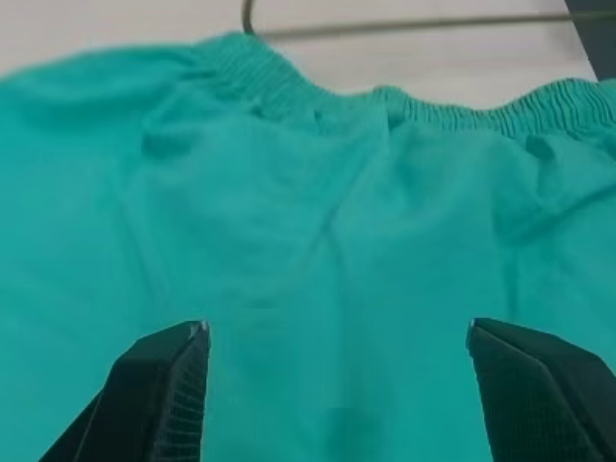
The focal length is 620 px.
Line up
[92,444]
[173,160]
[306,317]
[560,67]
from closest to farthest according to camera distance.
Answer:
[92,444] < [306,317] < [173,160] < [560,67]

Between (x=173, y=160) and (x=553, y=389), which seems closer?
(x=553, y=389)

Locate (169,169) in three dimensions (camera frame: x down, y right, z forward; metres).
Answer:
(-0.024, -0.054, 0.243)

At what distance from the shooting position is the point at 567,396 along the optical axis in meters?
0.072

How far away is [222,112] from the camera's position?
0.886 feet

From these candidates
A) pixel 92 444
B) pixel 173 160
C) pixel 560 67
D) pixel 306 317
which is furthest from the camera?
pixel 560 67

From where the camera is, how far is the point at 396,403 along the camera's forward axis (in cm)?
16.5

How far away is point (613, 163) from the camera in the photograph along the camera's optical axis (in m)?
0.253

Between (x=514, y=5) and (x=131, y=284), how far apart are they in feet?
1.049

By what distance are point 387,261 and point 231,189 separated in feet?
0.219

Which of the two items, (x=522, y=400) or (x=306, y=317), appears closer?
(x=522, y=400)

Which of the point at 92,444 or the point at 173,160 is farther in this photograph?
the point at 173,160

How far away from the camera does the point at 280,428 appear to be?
16.0 cm

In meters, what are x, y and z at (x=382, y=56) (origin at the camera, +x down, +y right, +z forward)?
(-0.095, 0.041, 0.347)

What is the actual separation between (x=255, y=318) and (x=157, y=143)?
0.105 meters

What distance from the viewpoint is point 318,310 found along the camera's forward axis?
0.183 metres

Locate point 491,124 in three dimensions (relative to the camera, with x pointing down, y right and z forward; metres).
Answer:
(-0.046, 0.081, 0.278)

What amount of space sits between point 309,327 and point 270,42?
222mm

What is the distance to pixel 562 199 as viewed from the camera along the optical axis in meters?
0.227

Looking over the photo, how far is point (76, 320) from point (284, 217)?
76 millimetres

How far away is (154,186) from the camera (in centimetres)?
23.7

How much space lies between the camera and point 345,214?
0.211 m

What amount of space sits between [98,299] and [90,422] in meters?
0.133
